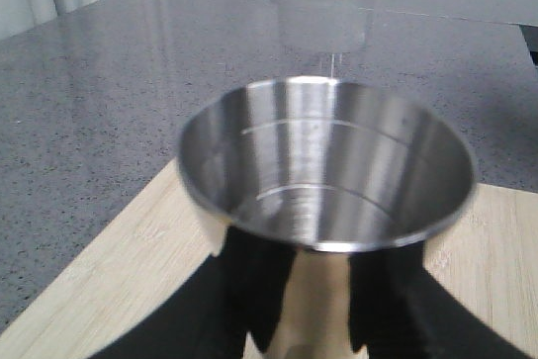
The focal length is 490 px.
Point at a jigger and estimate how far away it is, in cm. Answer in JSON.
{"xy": [317, 179], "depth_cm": 10.1}
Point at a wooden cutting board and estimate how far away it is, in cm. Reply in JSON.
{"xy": [515, 259], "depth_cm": 28.0}
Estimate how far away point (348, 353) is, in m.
0.082
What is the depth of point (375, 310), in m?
0.075
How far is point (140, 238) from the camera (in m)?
0.282
